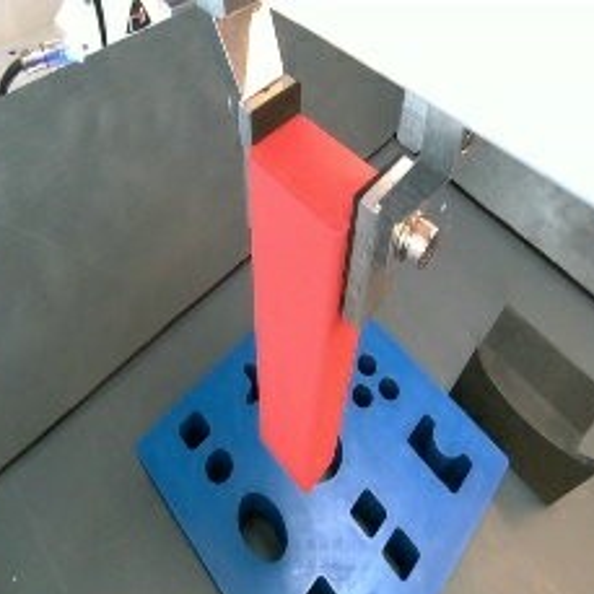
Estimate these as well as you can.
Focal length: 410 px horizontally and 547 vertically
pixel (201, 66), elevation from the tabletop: 5.2 inches
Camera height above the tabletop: 14.6 inches
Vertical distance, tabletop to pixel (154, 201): 3.0 inches
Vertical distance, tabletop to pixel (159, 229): 2.4 inches
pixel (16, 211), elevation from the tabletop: 4.4 inches
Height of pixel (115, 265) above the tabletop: 2.3 inches
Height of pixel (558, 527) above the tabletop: 0.0 inches
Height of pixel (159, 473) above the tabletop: 2.0 inches
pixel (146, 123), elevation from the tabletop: 4.6 inches
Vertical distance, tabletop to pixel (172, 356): 0.0 inches
